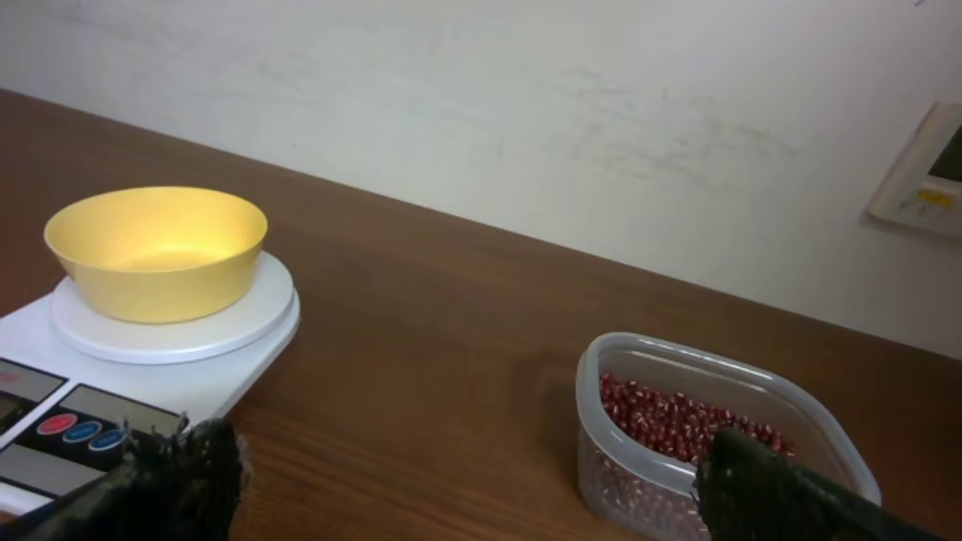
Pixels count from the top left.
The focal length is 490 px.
Operator: Is the scale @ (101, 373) positioned less than 8 in from the arm's fingertips?
Robot: no
Operator: What's the depth of the bowl @ (155, 247) in this frame? Answer in inches. Just the number.
Robot: 13.8
Operator: from the fingertips, is the blue TARE button @ (84, 430) under 4.4 in away
Robot: no
